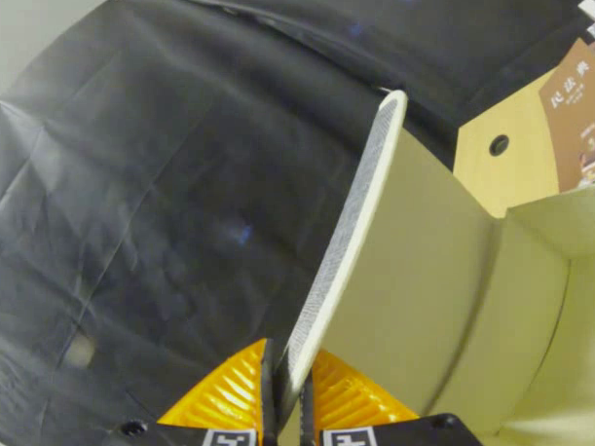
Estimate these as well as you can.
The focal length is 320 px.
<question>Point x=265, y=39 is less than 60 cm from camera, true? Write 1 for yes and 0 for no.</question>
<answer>0</answer>
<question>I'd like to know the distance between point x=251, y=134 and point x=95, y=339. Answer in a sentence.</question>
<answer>That's roughly 71 cm.</answer>
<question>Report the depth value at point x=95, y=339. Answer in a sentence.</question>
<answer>The camera is 62 cm from point x=95, y=339.</answer>
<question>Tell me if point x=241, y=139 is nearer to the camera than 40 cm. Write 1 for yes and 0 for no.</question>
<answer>0</answer>
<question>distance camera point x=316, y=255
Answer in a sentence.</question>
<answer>The camera is 76 cm from point x=316, y=255.</answer>
